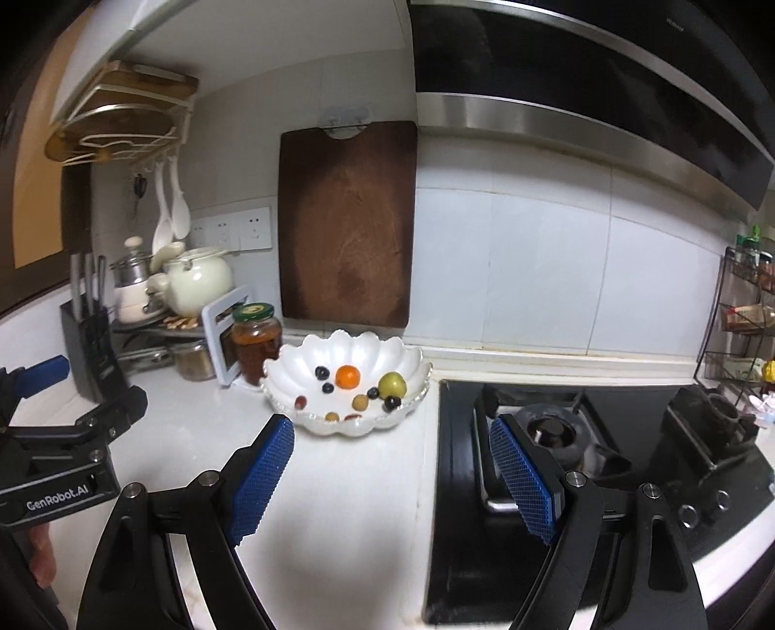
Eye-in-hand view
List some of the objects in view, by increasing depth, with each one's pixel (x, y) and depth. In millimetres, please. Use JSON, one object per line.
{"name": "cream teapot", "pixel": [191, 280], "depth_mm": 473}
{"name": "white spoon", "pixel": [180, 215], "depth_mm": 478}
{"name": "white spoon", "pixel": [163, 235], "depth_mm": 491}
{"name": "glass jar", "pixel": [256, 334], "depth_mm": 494}
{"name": "wooden cutting board", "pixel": [346, 207], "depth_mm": 502}
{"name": "white scalloped bowl", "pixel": [290, 384], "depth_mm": 508}
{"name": "glass jar", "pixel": [193, 361], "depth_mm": 509}
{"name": "orange fruit", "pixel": [347, 377], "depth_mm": 517}

